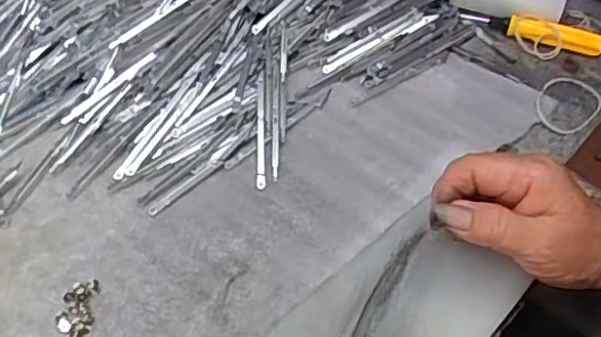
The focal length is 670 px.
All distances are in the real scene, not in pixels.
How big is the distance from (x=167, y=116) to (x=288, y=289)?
0.14 metres

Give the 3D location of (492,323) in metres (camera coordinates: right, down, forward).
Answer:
(0.107, 0.086, 0.372)

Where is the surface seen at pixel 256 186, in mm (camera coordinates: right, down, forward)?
(-28, 12, 427)

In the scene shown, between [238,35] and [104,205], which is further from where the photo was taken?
[238,35]

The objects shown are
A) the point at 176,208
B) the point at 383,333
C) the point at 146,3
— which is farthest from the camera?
the point at 146,3

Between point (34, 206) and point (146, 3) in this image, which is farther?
point (146, 3)

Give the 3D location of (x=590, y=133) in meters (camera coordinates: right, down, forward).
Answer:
(0.192, -0.023, 0.450)

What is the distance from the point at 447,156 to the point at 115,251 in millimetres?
218

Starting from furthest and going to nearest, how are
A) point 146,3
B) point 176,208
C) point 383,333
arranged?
point 146,3, point 176,208, point 383,333

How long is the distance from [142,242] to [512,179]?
0.22 m

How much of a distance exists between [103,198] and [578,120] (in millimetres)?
319

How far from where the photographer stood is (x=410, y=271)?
38.9cm

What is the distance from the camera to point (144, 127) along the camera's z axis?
1.439 feet

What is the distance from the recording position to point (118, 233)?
0.41 meters

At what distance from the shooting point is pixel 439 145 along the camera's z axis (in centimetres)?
44.1

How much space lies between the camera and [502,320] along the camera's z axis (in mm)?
372

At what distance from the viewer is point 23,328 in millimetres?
375

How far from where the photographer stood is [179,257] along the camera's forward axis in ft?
1.32

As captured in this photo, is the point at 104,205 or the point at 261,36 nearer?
the point at 104,205

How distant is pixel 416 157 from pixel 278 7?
5.85 inches

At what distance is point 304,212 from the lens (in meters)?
0.42

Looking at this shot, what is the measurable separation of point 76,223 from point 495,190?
0.25 meters

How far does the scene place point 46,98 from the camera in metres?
0.45
